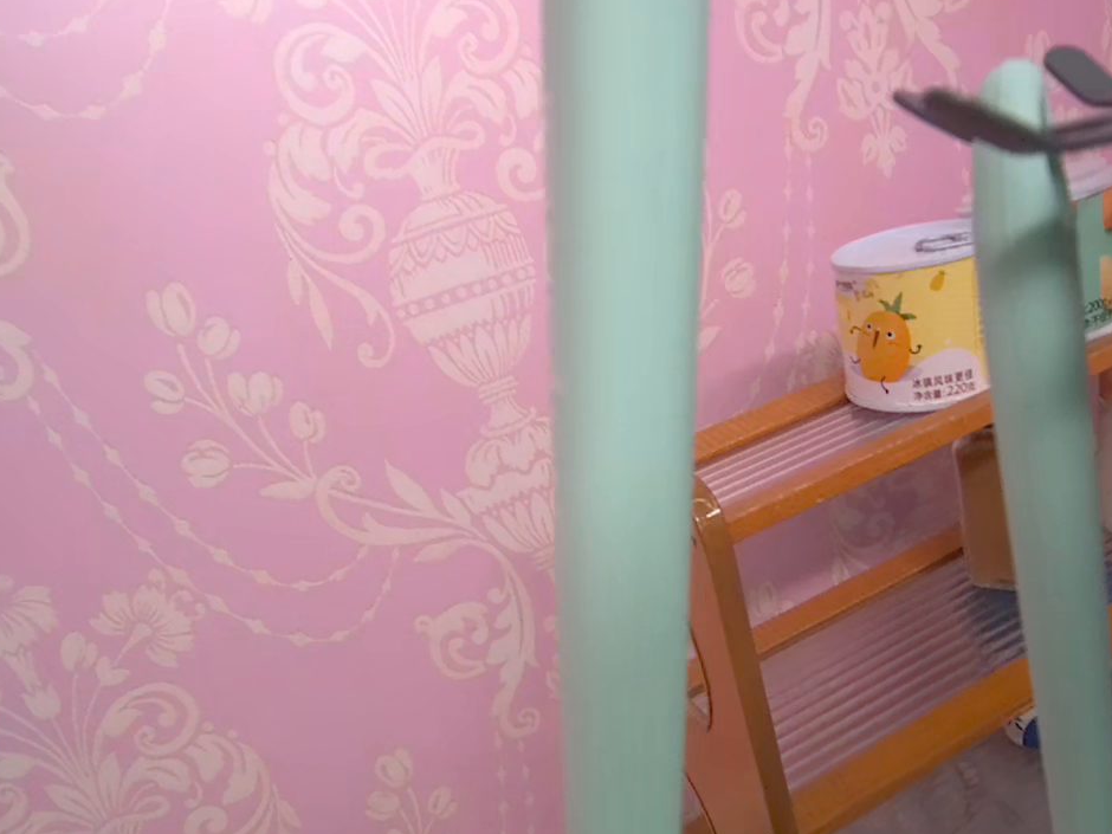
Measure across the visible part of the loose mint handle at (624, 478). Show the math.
True span: about 1.0 cm
Opposite edges: (556, 478), (691, 479)
Apparent span = sqrt((691 - 556)^2 + (479 - 478)^2) = 135 px
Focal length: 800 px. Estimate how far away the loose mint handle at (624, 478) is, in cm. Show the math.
Depth = focal length * true span / apparent span = 800 * 1.0 / 135 = 5.9 cm
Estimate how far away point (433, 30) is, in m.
0.412
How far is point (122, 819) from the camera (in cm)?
44.4
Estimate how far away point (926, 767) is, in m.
0.353
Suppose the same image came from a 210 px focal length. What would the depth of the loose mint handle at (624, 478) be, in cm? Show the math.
Depth = focal length * true span / apparent span = 210 * 1.0 / 135 = 1.6 cm
